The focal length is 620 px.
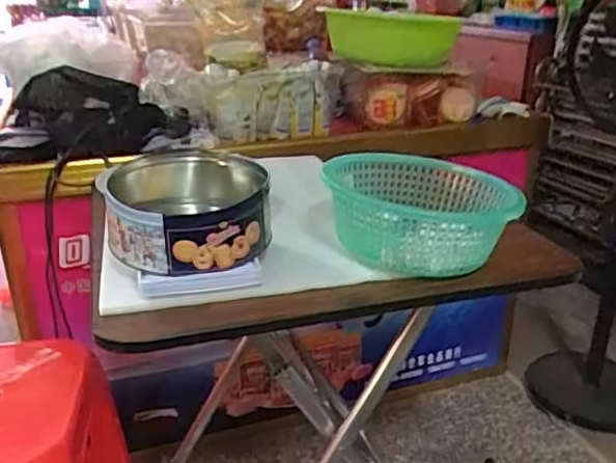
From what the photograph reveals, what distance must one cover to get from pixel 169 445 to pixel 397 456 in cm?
52.5

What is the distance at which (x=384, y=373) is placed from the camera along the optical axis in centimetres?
82.7

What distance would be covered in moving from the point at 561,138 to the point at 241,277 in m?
1.85

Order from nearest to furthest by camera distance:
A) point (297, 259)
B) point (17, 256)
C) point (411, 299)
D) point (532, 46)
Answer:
point (411, 299)
point (297, 259)
point (17, 256)
point (532, 46)

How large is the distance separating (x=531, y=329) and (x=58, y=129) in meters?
1.31

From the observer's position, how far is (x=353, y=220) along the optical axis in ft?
2.41

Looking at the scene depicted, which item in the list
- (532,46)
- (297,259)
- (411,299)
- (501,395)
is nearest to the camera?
(411,299)

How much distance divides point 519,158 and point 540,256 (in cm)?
72.0

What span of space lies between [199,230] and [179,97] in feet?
2.44

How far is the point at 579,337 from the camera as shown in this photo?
1.97 m

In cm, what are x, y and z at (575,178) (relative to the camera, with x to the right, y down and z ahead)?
(96.5, -19.3, 223.5)

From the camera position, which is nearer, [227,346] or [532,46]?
[227,346]

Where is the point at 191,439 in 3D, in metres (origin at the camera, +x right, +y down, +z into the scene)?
(-0.244, 0.434, 1.291)

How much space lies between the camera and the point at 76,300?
1.26 m

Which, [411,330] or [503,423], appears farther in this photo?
[503,423]

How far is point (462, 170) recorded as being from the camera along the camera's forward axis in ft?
2.77

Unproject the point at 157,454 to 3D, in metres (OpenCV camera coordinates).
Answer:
(-0.336, 0.496, 1.378)

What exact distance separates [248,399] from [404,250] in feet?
2.84

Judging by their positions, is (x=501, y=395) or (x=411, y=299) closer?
(x=411, y=299)

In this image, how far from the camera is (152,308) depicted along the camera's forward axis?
672mm

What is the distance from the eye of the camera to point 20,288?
1.27 meters

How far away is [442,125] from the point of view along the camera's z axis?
145.7cm

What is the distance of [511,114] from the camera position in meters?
1.52
